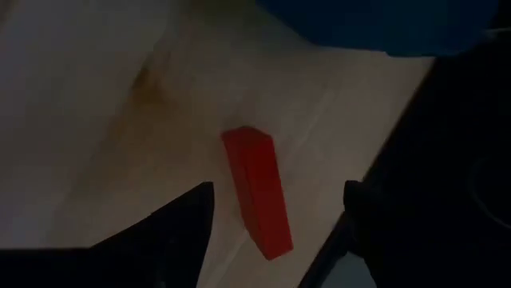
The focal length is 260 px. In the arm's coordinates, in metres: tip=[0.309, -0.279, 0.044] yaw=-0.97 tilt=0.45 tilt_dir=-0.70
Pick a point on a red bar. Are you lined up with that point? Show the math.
Red bar: at (257, 190)
Where the gripper would land: (269, 183)
Offset right in the picture ≈ -0.005 m
Offset up in the picture ≈ -0.002 m
Picture right, in the arm's axes = (cos(yaw), sin(yaw)) = (cos(-0.97), sin(-0.97)) = (0.565, -0.825)
Picture up, in the arm's axes = (-sin(yaw), cos(yaw)) = (0.825, 0.565)
Move = offset right × picture right + offset up × picture up = -0.005 × (0.565, -0.825) + (-0.002) × (0.825, 0.565) = (-0.004, 0.003) m
New position = tip + move = (0.309, -0.279) + (-0.004, 0.003) = (0.305, -0.276) m
Distance to move = √((-0.004)² + 0.003²) = 0.005 m
Lined up (within 0.02 m)? 0.005 < 0.02, so yes
